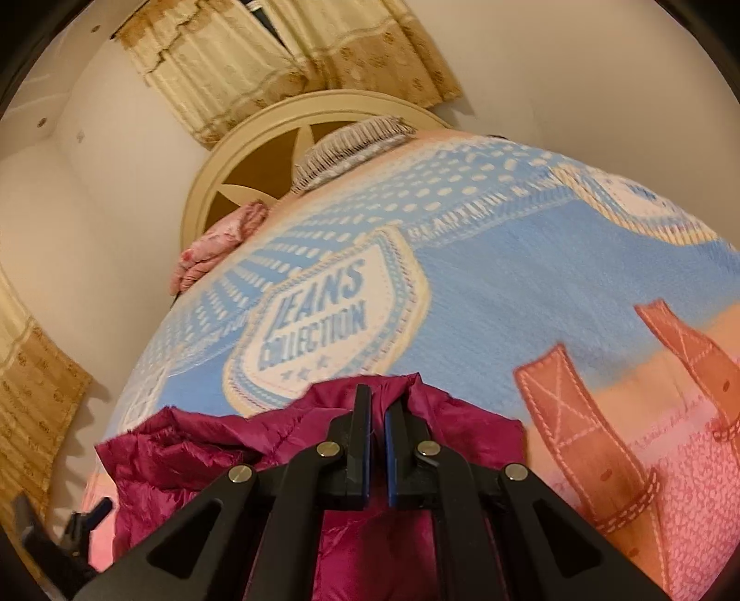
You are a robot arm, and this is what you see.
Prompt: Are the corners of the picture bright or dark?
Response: The corners of the picture are dark.

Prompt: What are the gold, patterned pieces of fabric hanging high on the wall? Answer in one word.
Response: Curtains

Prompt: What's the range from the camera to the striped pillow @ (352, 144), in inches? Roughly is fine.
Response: 44

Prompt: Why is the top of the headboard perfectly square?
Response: The top of the headboard is not square; it is rounded like an arch.

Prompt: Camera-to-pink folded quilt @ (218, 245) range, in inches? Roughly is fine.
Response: 43

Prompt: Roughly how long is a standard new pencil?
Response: A standard new pencil is about 19 centimetres long.

